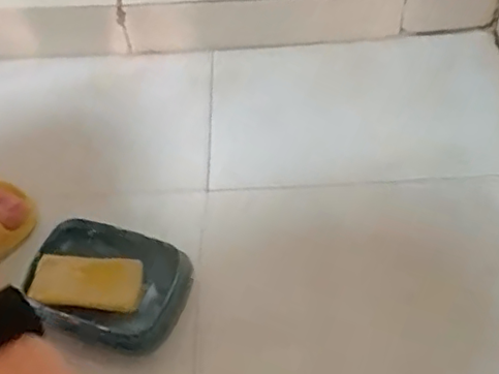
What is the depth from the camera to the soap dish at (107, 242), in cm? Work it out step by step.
Edges: (32, 261), (183, 311)
Real span across the line of sight ≈ 13.7 cm
Span in the image = √((183 − 32)² + (311 − 261)²) = 159 px
Focal length ≈ 610 px
Distance from the camera = focal length × real span / span in the image = 610 × 13.7 / 159 = 52.6 cm
